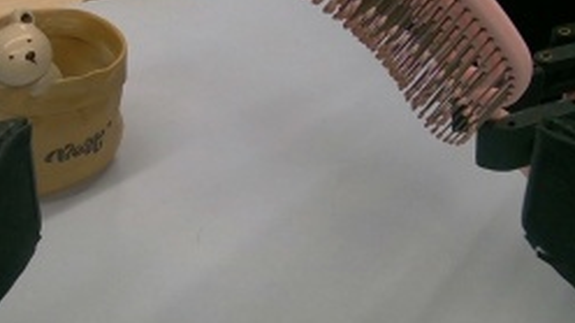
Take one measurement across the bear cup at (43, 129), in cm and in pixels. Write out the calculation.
Real size ≈ 10.0 cm
Edge pixels: (42, 194), (47, 10)
Size in pixels = √((47 − 42)² + (194 − 10)²) = 184 px
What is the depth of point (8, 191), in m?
0.079
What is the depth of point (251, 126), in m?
0.361
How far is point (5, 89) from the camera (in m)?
0.226
